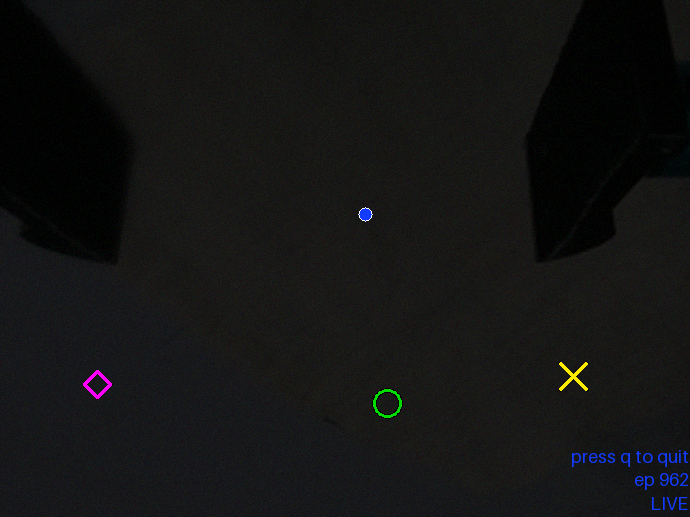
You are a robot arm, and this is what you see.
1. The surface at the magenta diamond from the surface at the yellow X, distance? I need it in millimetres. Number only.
206
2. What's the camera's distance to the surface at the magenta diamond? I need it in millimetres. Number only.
248
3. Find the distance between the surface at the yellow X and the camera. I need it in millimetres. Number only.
269
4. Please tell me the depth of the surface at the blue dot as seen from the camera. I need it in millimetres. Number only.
203
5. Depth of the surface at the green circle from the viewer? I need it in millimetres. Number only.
270
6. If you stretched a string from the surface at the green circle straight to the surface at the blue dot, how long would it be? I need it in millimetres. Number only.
106
